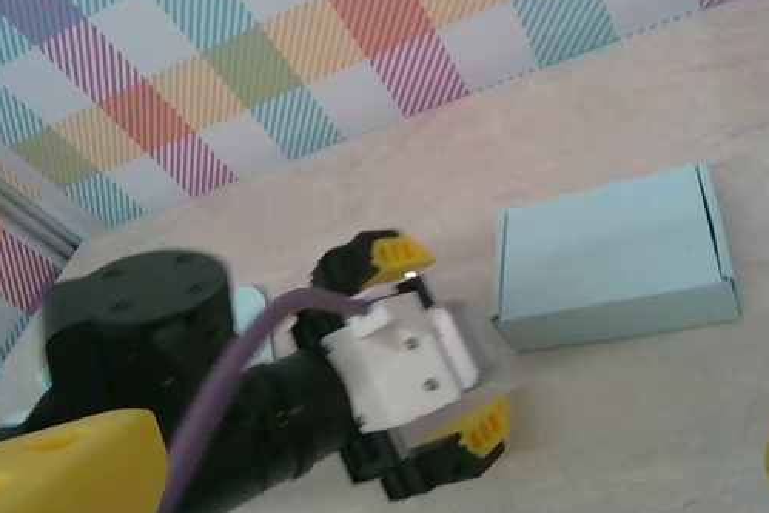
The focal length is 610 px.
hand lateral shift for the box at <623, 261>	Right: 4.2 inches
the box at <623, 261> forward distance from tips along the approach axis	10.6 inches
